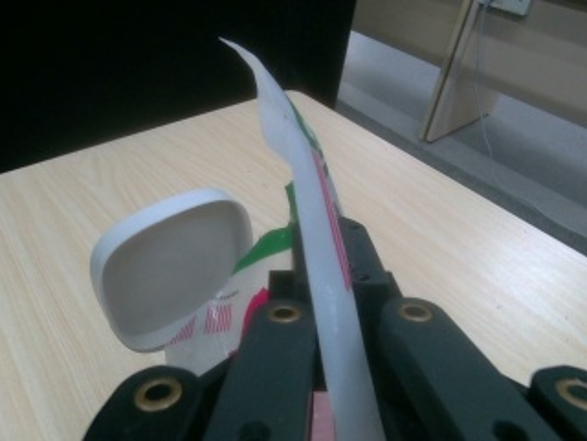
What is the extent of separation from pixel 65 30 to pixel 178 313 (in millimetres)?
691

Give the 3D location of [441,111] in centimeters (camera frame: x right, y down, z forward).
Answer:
(63.0, -46.6, 170.9)

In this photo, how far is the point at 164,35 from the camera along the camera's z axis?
0.81m

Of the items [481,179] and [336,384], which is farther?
[481,179]

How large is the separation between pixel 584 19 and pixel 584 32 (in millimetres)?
37

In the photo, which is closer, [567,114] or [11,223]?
[11,223]

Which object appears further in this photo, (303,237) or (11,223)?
(11,223)

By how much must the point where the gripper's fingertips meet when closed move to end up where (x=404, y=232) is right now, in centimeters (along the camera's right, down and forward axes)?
(11.2, 0.6, 31.8)

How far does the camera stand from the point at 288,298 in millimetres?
84

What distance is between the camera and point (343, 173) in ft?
1.64

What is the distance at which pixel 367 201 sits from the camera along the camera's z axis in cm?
46.4

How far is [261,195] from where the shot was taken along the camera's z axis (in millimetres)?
453

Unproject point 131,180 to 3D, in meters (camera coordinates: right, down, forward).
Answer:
(-0.186, -0.045, 0.453)

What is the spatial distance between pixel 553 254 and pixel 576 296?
56 millimetres

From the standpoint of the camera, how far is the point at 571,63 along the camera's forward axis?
4.300 feet

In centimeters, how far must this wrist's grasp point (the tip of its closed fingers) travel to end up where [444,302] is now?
29.2

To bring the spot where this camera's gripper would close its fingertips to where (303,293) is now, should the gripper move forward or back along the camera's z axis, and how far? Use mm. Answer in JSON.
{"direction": "back", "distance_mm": 31}

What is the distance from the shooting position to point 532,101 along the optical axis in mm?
1448

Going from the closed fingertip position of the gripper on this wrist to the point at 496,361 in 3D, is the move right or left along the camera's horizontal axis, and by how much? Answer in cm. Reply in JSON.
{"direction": "right", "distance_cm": 15.7}

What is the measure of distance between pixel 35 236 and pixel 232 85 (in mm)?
733

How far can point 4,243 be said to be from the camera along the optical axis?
1.212ft

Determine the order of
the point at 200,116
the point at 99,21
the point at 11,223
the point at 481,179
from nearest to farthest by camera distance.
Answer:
the point at 11,223
the point at 200,116
the point at 99,21
the point at 481,179

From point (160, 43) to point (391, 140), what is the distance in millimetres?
1216

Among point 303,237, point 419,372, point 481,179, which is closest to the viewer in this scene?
point 419,372

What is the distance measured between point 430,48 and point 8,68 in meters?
1.48

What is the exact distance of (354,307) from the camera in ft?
0.25

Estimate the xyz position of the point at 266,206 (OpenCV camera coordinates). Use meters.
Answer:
(-0.029, -0.015, 0.440)
